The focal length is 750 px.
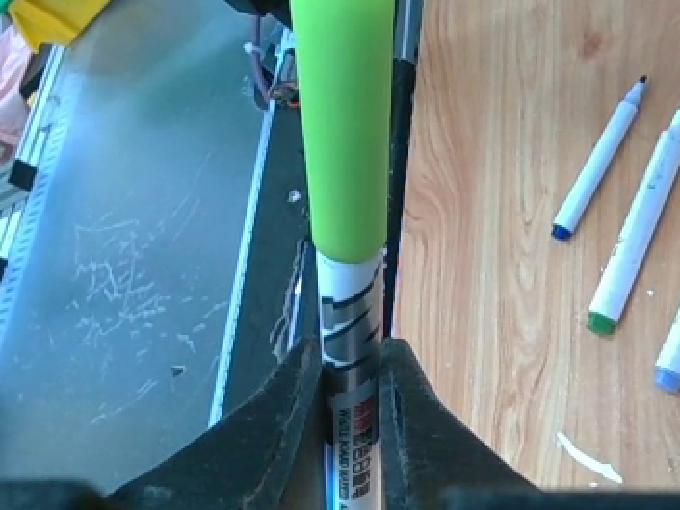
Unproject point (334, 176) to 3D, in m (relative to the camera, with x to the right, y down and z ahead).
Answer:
(-0.001, -0.010, 0.099)

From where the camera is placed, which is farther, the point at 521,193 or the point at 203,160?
the point at 203,160

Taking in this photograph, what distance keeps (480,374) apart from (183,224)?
304 millimetres

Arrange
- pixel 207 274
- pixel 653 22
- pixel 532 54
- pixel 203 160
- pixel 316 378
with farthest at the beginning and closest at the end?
1. pixel 203 160
2. pixel 207 274
3. pixel 532 54
4. pixel 653 22
5. pixel 316 378

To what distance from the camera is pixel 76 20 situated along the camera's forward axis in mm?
891

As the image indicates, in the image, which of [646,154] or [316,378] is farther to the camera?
[646,154]

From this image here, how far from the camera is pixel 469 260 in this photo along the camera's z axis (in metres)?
0.379

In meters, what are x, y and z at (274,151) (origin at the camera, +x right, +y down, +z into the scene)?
(-0.045, -0.073, 0.532)

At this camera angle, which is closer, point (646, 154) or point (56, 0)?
point (646, 154)

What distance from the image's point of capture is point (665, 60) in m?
0.343

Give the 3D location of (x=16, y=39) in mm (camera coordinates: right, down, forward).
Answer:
(-464, -310, 1105)

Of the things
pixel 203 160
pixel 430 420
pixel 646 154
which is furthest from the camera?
pixel 203 160

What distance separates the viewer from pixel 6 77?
43.01 inches

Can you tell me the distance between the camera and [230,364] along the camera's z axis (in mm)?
471

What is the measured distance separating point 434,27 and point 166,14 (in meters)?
0.386

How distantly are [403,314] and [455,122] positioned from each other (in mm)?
115

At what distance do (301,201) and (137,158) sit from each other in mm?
250

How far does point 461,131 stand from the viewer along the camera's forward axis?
41.9cm

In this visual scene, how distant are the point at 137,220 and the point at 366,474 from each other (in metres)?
0.528

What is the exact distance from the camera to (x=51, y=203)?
0.768 m

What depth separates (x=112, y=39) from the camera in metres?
0.836

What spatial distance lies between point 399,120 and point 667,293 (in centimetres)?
21.3

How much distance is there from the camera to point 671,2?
353 millimetres
